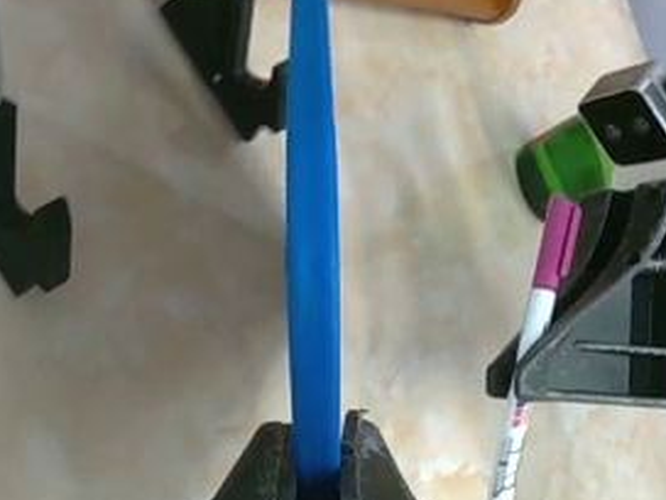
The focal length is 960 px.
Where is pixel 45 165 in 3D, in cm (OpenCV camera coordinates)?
(-10.7, -3.1, 35.6)

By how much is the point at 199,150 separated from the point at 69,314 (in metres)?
0.11

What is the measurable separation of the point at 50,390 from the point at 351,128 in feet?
0.81

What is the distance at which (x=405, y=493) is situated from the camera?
0.11 meters

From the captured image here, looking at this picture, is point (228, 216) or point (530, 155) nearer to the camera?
point (228, 216)

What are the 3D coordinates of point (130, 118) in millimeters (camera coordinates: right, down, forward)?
(-83, -53, 397)

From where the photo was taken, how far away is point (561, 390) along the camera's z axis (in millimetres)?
397

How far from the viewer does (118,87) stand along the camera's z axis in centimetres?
39.9

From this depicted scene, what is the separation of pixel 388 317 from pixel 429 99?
0.17m

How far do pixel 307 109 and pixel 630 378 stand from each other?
1.072ft

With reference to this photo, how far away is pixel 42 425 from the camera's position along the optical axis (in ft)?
1.04

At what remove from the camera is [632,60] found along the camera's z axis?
910mm

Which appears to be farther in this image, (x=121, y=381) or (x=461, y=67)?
(x=461, y=67)

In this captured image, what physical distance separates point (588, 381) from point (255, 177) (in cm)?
17.4

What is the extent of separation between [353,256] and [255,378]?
10.4 cm

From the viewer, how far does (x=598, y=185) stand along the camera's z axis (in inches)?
24.44

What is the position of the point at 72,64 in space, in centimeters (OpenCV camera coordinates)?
(-10.3, -7.3, 38.2)

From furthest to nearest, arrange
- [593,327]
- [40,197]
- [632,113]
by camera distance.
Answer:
[632,113], [593,327], [40,197]

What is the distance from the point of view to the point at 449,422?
0.50 meters

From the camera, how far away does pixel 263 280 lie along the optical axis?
0.42 meters

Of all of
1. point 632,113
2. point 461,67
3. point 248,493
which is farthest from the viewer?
point 461,67

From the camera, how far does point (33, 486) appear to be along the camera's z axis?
30.8cm

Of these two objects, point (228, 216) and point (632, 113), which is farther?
point (632, 113)
